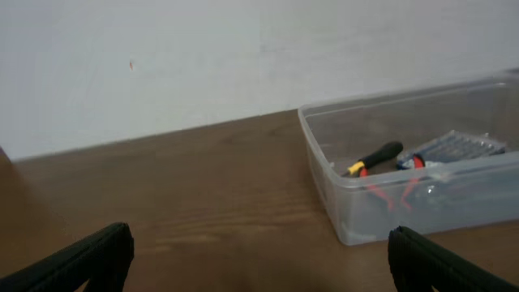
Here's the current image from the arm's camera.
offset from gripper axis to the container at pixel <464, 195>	7.2 inches right / 2.8 inches down
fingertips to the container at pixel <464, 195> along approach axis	4.8 inches
